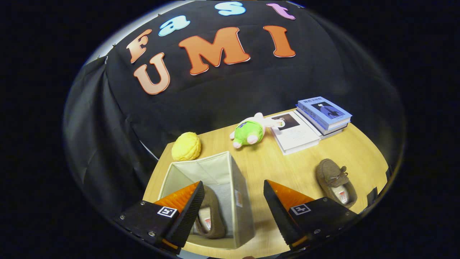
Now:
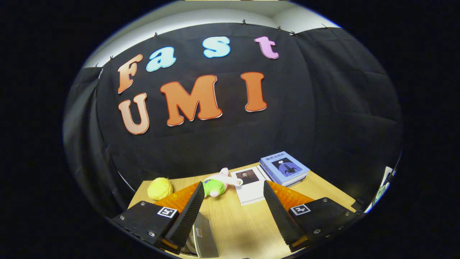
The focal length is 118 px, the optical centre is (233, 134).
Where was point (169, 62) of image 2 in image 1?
[183, 24]
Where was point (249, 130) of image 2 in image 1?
[281, 76]
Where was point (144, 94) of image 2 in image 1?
[161, 53]
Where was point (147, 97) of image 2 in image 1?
[164, 55]
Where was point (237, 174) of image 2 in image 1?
[273, 118]
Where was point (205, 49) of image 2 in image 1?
[219, 10]
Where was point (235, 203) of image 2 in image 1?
[275, 153]
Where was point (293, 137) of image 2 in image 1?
[325, 89]
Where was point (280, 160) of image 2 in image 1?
[319, 103]
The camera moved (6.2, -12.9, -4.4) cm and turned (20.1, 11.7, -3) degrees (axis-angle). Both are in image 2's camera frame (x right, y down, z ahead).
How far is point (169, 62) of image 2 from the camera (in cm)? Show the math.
In image 1: (183, 24)
Lens distortion: too large to triangulate
Depth by eye ≈ 56.5 cm
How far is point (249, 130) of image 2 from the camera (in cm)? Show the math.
In image 1: (281, 76)
Lens distortion: too large to triangulate
Depth by eye ≈ 80.3 cm
